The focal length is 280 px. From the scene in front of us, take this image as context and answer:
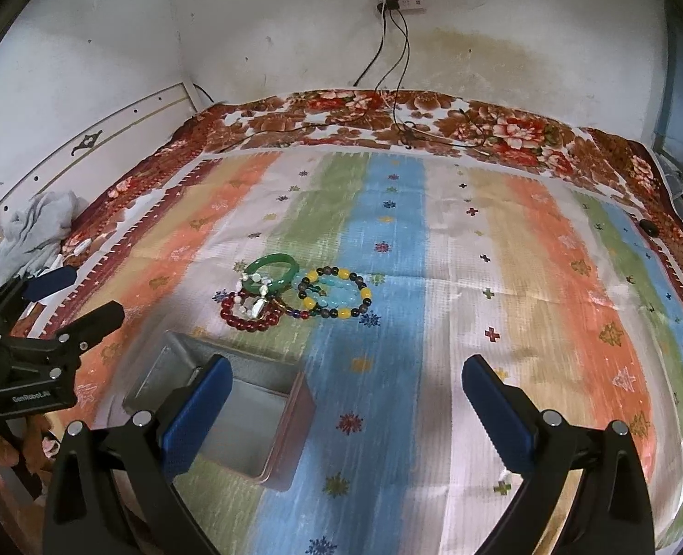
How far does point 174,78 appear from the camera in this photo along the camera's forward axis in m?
0.879

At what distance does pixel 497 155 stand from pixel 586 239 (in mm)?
364

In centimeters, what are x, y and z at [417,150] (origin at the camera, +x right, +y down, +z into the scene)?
(18.7, -31.6, 63.7)

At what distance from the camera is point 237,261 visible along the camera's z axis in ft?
1.264

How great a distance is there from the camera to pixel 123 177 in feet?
2.316

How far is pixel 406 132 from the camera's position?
2.405 ft

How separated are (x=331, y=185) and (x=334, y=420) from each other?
0.425 meters

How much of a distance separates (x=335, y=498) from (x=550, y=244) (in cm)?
46.2

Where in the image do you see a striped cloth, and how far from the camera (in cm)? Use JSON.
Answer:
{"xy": [442, 268], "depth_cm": 35.1}

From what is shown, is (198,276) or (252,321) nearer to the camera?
(252,321)

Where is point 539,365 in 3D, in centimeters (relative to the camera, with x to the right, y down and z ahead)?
(21.3, 9.5, 23.9)

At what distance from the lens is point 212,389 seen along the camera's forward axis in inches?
3.47

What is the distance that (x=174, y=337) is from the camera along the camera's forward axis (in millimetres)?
230

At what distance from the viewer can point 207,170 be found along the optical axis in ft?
2.130

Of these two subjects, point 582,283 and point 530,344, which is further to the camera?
point 582,283

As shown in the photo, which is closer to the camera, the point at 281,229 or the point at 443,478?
the point at 443,478

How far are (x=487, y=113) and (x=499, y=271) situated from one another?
0.700 meters

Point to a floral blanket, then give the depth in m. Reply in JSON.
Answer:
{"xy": [488, 120], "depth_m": 0.706}

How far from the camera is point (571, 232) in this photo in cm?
39.4
